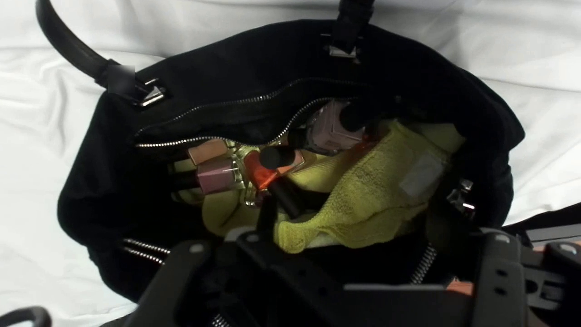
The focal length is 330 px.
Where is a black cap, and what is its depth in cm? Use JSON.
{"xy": [277, 156], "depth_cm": 25.1}
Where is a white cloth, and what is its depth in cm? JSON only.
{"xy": [511, 39], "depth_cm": 26.5}
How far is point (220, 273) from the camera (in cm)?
11.2
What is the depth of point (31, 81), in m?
0.31
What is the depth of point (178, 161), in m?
0.30
